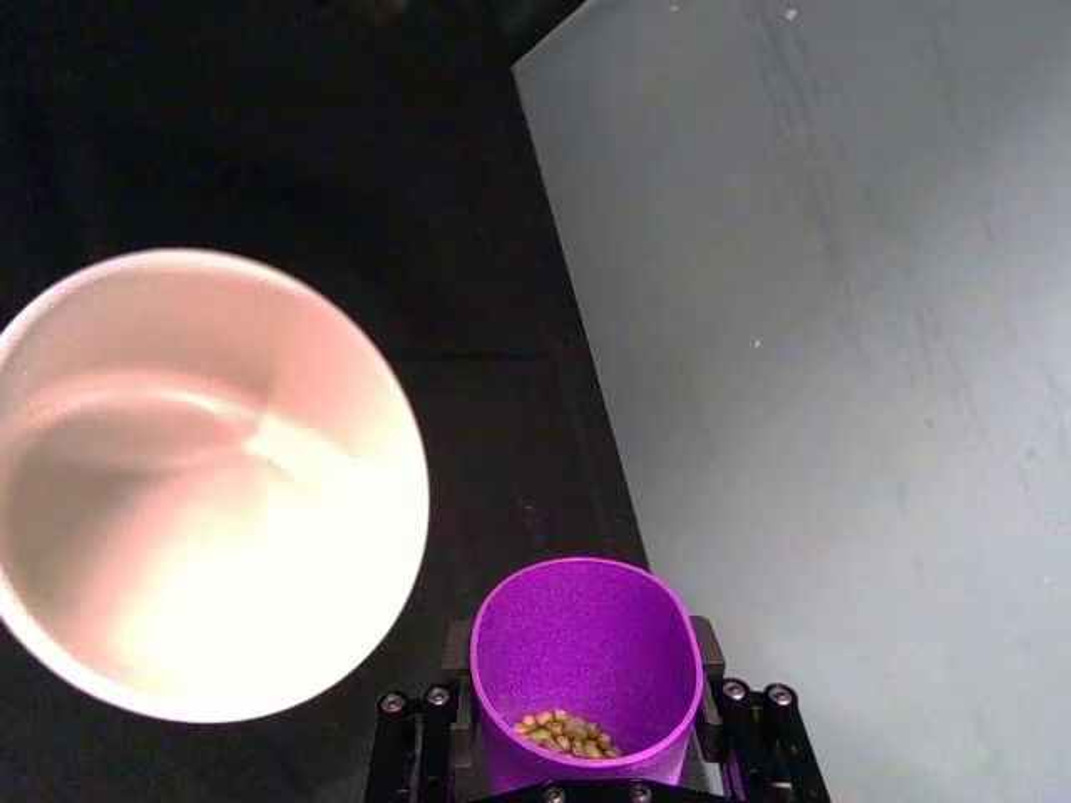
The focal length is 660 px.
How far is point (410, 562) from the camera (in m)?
0.224
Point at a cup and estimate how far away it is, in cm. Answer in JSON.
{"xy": [213, 472], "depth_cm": 24.3}
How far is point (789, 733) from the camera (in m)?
0.130
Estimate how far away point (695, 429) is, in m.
0.770
